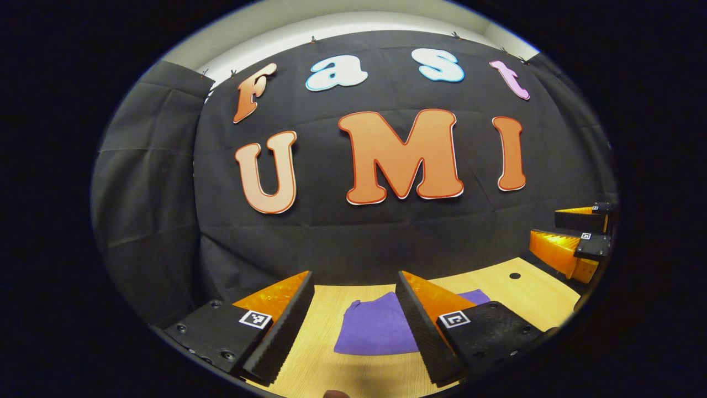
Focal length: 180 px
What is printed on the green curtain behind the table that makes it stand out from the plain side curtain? The curtain is black, not green; it has large letters on it.
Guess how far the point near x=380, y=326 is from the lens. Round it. 37 centimetres.
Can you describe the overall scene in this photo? A fisheye view looks past two gripper fingers toward a light wooden table with a purple cloth on it. Behind the table, a black curtain carries large colourful letters. More black and orange gripper parts are visible at the right.
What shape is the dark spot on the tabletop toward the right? Round
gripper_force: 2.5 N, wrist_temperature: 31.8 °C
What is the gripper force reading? The gripper force reads 2.5 N.
